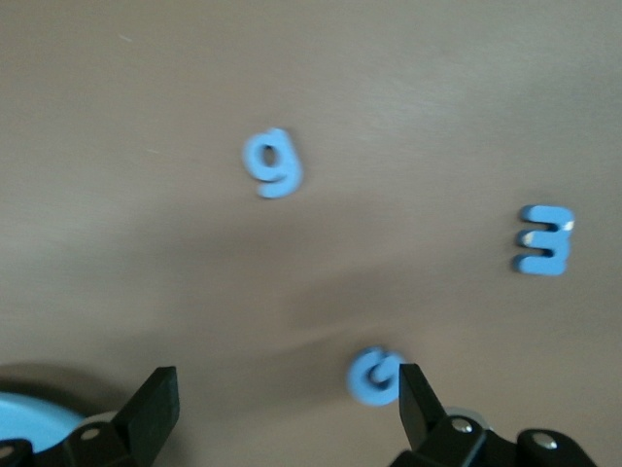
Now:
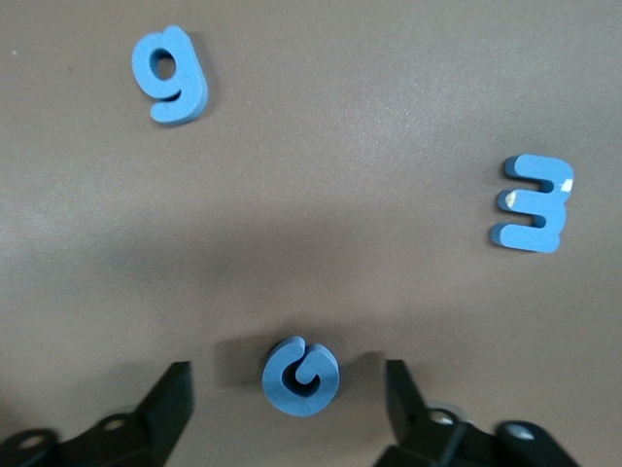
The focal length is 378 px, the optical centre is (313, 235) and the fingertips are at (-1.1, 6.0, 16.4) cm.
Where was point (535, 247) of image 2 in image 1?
[546, 272]
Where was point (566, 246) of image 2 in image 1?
[570, 269]
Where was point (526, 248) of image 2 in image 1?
[540, 273]
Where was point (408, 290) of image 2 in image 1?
[454, 308]
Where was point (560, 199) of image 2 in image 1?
[564, 236]
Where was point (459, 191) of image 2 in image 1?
[489, 232]
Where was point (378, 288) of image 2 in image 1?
[431, 307]
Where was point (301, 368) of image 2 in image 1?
[378, 370]
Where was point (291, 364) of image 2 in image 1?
[369, 368]
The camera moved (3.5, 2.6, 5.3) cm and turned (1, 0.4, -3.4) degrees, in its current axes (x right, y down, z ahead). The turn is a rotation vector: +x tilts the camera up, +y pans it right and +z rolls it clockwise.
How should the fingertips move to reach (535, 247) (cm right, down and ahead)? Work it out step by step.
In image 1: (546, 272)
Lens distortion: small
Corrected for the turn = (546, 272) rotated by (-1, -0.4, 3.4) degrees = (540, 292)
Shift in y = 292 - 247 = 45 px
Pixels from centre = 292 - 235 = 57 px
Depth = (focal length * move down - pixels from centre * move ahead) / shift = (378 * 2.6 - 57 * 5.3) / 45 = (982.8 - 302.1) / 45 = 680.7 / 45 = 15.1 cm
Right of the camera = (x - centre x) * depth / focal length = (535 - 313) * 15.1 / 378 = 8.9 cm
Down from the camera = (y - centre y) * depth / focal length = (247 - 235) * 15.1 / 378 = 0.5 cm
Offset = (right, down, depth) - fingertips = (8.9, 0.5, 15.1) - (-1.1, 6.0, 16.4) = (10.0, -5.5, -1.3) cm
Is that point where the fingertips would close? no
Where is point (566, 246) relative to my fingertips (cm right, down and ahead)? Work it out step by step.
In image 1: (570, 269)
Lens distortion: small
Corrected for the turn = (570, 269) rotated by (-1, -0.4, 3.4) degrees = (564, 291)
Shift in y = 291 - 246 = 45 px
Pixels from centre = 291 - 235 = 56 px
Depth = (focal length * move down - pixels from centre * move ahead) / shift = (378 * 2.6 - 56 * 5.3) / 45 = (982.8 - 296.8) / 45 = 686 / 45 = 15.2 cm
Right of the camera = (x - centre x) * depth / focal length = (566 - 313) * 15.2 / 378 = 10.2 cm
Down from the camera = (y - centre y) * depth / focal length = (246 - 235) * 15.2 / 378 = 0.4 cm
Offset = (right, down, depth) - fingertips = (10.2, 0.4, 15.2) - (-1.1, 6.0, 16.4) = (11.3, -5.6, -1.2) cm
Is that point where the fingertips would close? no
